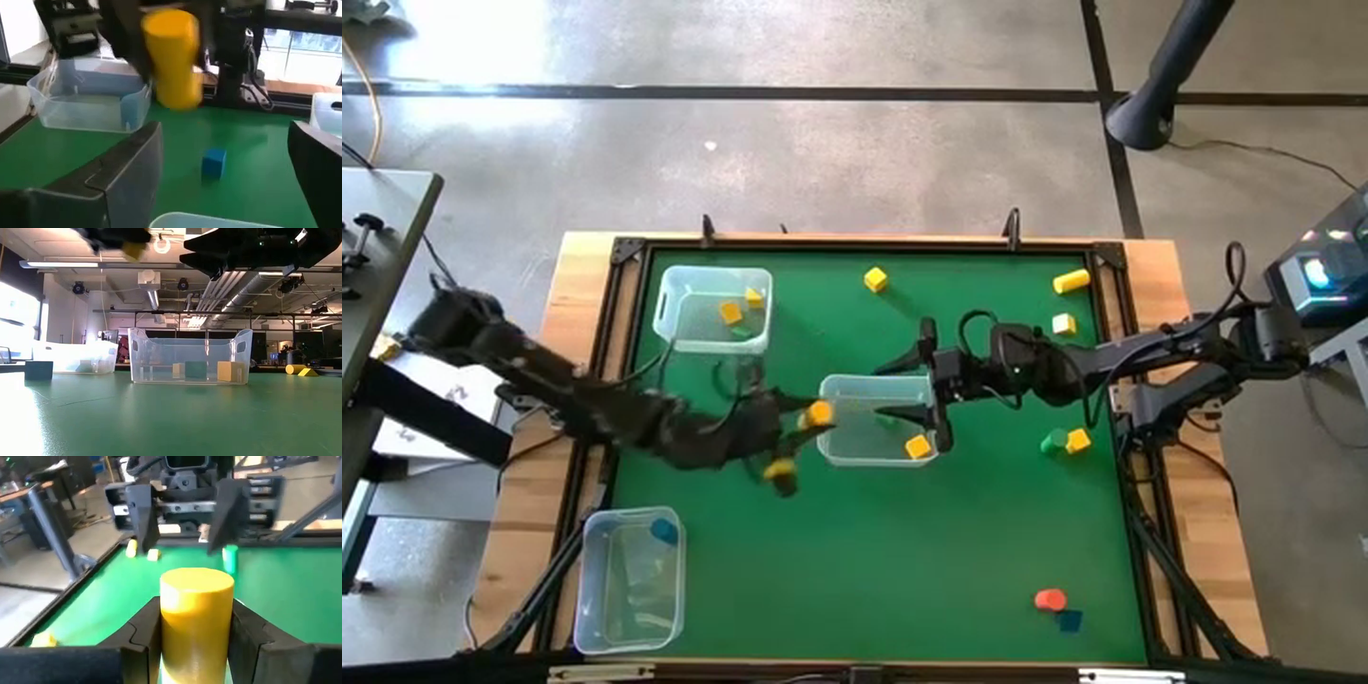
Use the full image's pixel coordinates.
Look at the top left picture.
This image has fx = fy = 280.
Input: Question for the scene: gripper goes 0.1 meters ahead in its facing direction — is the small blue block at <215, 163> still beyond it?
Output: Yes.
Input: Please report the up or down distance, in the wrist camera image, between the gripper's pointing line and the small blue block at <215, 163>.
Output: Looks like 0.187 meters down.
